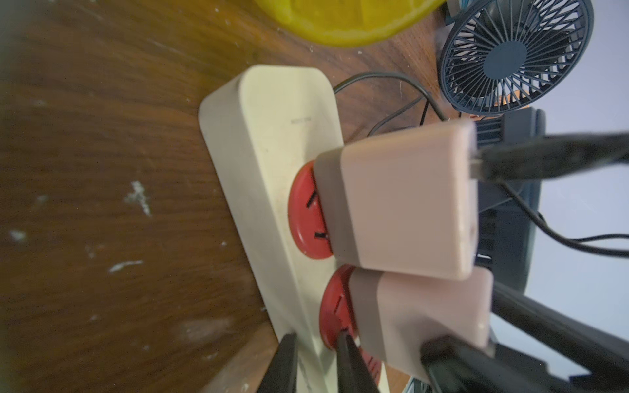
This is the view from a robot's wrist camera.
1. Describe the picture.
Two pale plugs sit in the red sockets of a cream power strip on a scuffed brown wooden surface, with a dark fan and cables behind and gripper tips at the bottom edge.
2. The cream power strip at <272, 136> is how far from the camera, in centimetres?
7.5
3. What distance separates pixel <405, 328> from the camera, in centimetres?
9.0
4. For this image, determine the depth of the point at <530, 159>. Use centimetres.
5.6
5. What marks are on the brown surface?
It has several pale, whitish scuffs and spots.
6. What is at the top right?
A small dark fan.
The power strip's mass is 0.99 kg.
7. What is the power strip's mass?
0.99 kg
